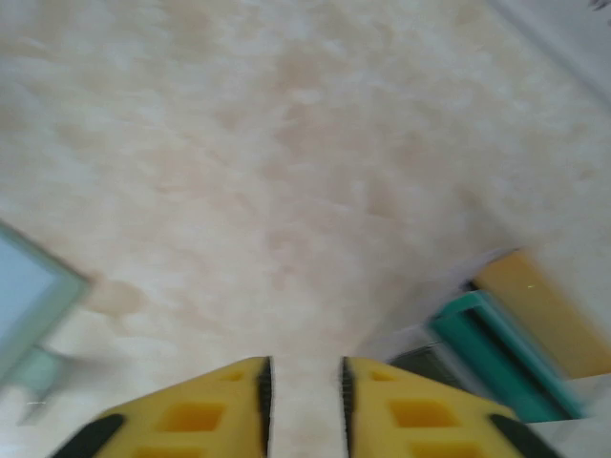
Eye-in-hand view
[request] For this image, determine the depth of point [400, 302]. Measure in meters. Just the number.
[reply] 0.270
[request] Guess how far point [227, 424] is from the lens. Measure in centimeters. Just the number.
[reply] 6.2
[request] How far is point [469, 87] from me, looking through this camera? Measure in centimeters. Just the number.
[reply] 33.9
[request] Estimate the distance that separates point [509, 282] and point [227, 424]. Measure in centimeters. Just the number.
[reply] 20.6
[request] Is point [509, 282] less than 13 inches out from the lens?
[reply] Yes.
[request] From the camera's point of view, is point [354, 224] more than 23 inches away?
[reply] No.
